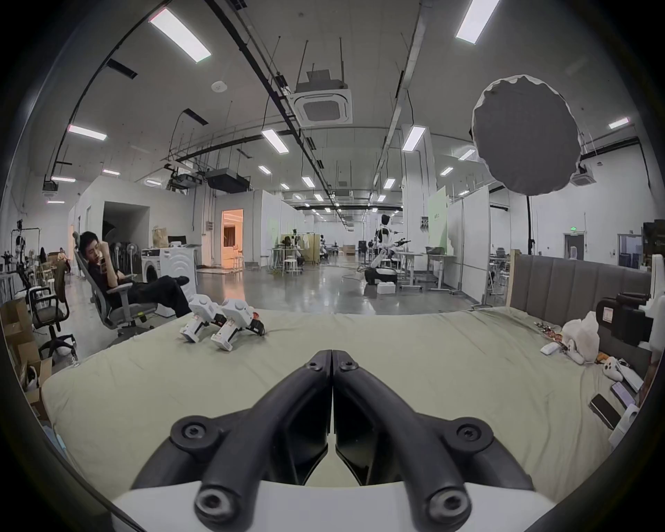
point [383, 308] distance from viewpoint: 270.0 centimetres
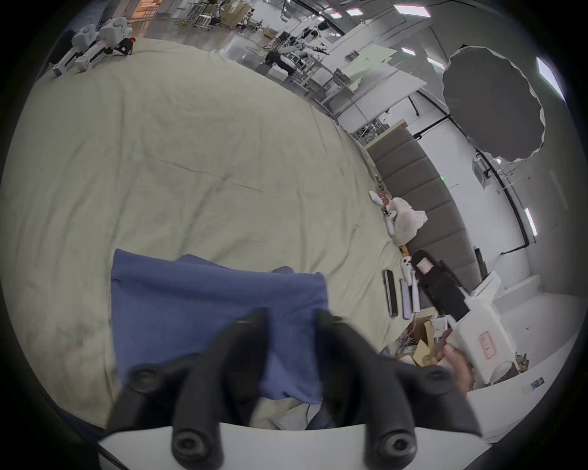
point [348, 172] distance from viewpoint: 64.0 centimetres
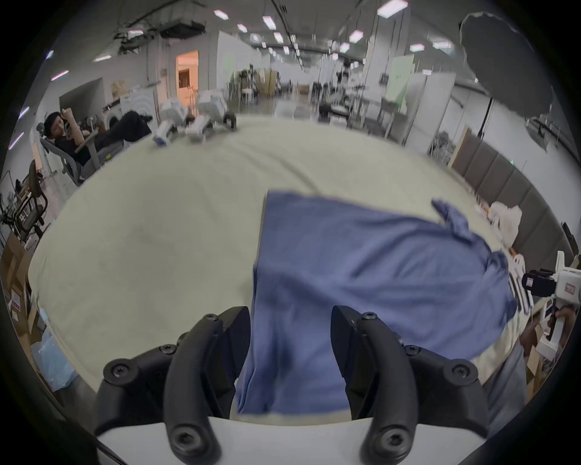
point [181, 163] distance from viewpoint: 39.3 centimetres
